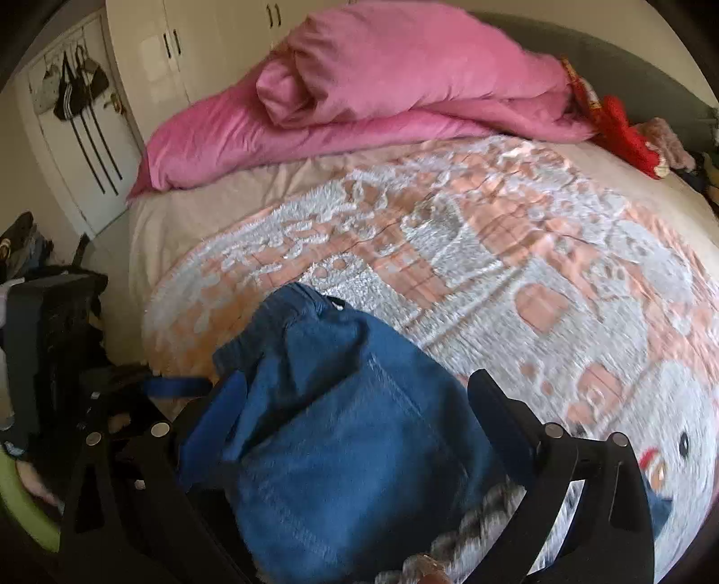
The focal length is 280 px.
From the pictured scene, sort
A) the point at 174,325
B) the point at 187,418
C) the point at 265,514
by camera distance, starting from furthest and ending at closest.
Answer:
the point at 174,325, the point at 265,514, the point at 187,418

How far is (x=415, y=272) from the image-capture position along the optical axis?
0.24 meters

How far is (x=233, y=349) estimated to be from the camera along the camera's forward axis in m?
0.16

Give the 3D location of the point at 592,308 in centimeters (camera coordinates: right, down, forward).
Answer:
(22.2, 1.3, 18.9)

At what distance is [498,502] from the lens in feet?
0.33

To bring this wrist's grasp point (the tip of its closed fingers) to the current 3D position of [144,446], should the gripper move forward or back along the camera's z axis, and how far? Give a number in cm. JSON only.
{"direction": "back", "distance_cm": 7.5}

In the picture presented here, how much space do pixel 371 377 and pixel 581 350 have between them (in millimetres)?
180

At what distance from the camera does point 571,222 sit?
0.27 meters

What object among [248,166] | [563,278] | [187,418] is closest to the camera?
[187,418]

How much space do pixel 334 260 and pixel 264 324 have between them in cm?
12.4

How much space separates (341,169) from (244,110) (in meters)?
0.21

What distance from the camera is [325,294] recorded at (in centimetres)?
24.1

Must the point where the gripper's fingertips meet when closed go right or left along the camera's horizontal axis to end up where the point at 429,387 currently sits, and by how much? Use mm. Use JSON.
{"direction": "right", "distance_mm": 43}

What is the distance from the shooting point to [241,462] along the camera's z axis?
12.6 cm

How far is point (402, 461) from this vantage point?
138 millimetres

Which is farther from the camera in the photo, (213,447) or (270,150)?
(270,150)

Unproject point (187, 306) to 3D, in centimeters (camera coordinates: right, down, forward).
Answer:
(-18.4, 1.2, 26.0)

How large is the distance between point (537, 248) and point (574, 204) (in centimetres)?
16.0

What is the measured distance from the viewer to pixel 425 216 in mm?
287

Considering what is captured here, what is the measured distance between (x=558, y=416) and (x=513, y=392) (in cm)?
4.3

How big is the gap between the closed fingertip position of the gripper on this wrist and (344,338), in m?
0.03

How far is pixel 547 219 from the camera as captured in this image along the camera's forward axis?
0.881 ft

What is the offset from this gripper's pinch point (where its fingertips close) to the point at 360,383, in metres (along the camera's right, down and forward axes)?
(0.001, 0.010, 0.011)

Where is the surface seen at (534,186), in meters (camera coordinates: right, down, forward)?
(0.256, -0.156, 0.313)

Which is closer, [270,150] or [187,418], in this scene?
[187,418]

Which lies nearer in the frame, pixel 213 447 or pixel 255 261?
pixel 213 447

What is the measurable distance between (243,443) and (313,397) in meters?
0.05
